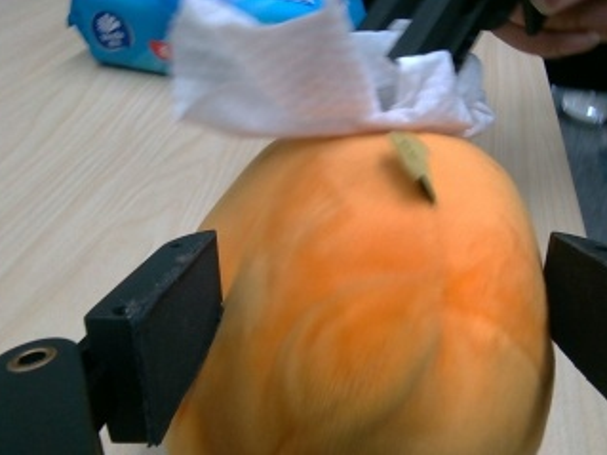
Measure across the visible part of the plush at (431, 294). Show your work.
Actual size ≈ 6.9 cm
Edge pixels: (225, 294), (545, 294)
Size in pixels = 545 - 225 = 320 px
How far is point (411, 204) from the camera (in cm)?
8.3
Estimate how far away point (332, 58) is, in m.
0.10
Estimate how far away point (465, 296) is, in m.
0.08
